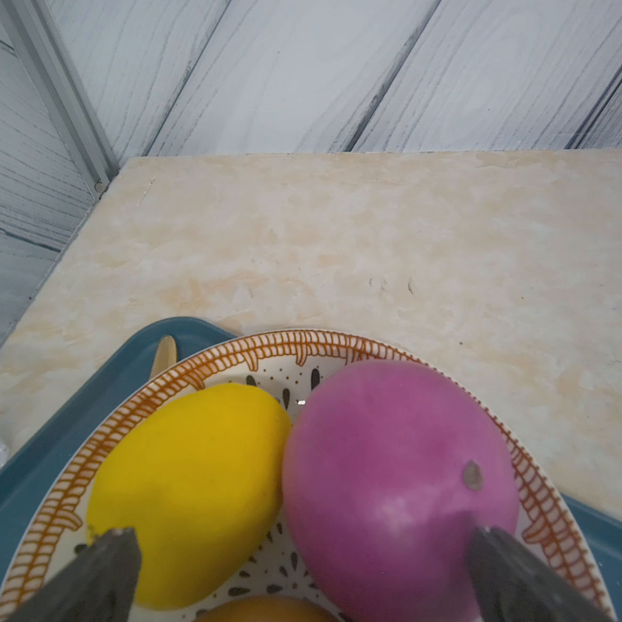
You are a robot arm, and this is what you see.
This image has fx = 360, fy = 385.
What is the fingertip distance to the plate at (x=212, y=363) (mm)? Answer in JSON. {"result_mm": 95}
